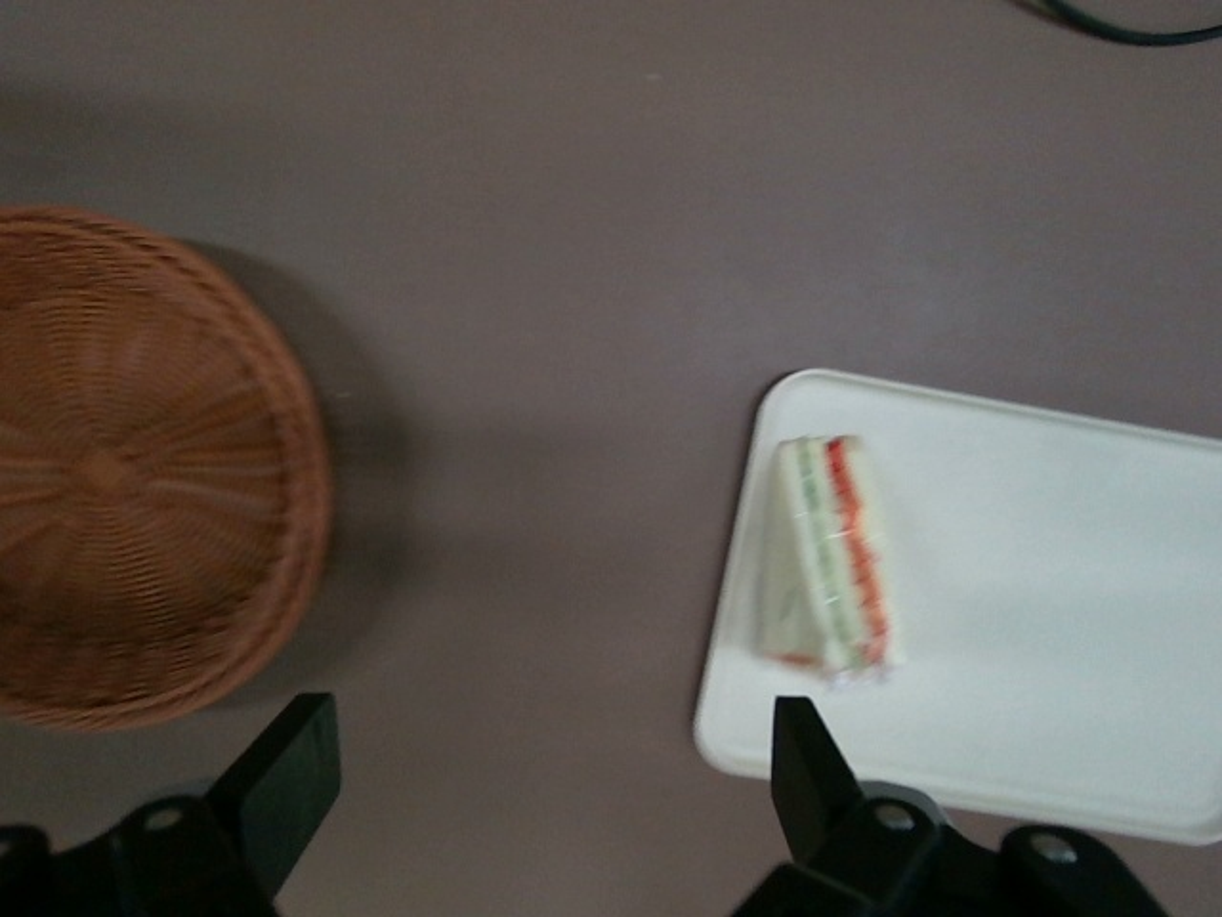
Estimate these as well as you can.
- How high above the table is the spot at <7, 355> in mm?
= 17
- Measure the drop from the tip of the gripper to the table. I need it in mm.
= 305
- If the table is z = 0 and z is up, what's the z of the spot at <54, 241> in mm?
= 53
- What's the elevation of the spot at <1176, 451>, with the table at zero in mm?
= 0
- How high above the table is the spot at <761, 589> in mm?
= 0
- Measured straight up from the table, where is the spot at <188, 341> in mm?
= 17
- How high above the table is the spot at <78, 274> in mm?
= 32
